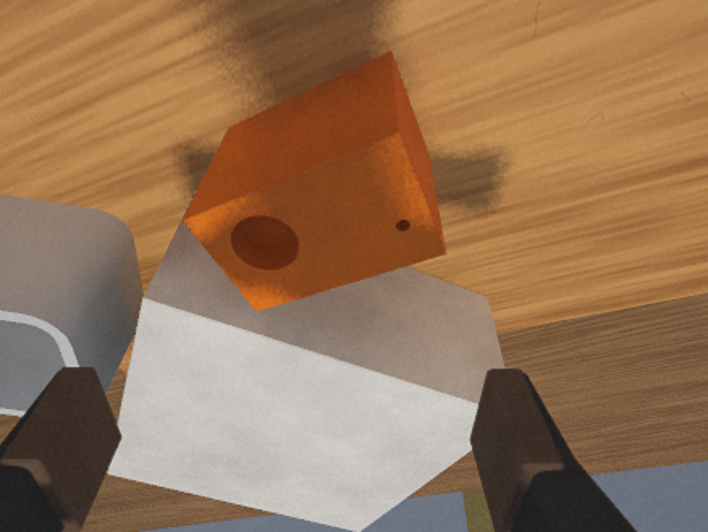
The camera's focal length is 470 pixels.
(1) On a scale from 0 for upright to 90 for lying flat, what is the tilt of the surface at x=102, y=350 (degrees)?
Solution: 0
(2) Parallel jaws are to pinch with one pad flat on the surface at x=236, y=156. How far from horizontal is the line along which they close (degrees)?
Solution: 0
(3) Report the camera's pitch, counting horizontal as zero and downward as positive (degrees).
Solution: 49
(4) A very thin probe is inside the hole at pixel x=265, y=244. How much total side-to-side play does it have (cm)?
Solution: 2.5
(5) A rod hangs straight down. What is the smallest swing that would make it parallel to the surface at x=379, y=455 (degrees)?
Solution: 90
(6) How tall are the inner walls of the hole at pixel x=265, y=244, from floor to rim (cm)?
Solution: 1.5
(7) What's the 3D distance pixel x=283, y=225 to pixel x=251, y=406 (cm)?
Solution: 9.6
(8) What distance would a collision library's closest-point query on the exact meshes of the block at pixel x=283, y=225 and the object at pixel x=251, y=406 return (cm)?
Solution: 0.4
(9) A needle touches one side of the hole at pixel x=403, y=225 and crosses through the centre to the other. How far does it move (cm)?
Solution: 0.5
